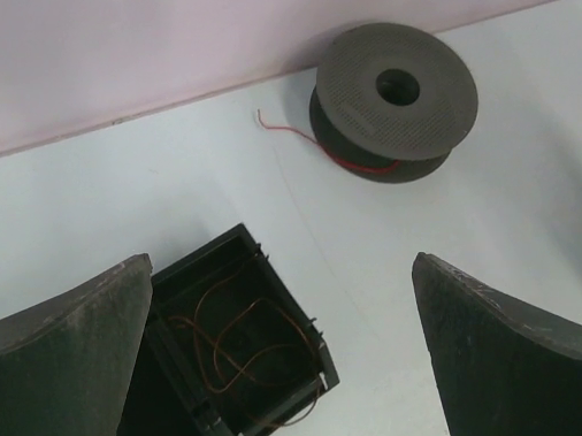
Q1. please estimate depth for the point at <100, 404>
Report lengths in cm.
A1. 10.8 cm.

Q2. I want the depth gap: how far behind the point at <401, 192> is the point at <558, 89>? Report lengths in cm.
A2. 8.9 cm.

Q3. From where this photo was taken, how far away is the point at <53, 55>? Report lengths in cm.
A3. 44.1 cm.

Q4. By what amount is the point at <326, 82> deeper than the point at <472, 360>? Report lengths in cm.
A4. 43.5 cm.

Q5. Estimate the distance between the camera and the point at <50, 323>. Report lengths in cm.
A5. 8.8 cm.

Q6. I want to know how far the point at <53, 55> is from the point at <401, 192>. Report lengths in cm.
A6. 41.8 cm.

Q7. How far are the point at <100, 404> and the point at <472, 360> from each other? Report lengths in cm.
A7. 8.8 cm.

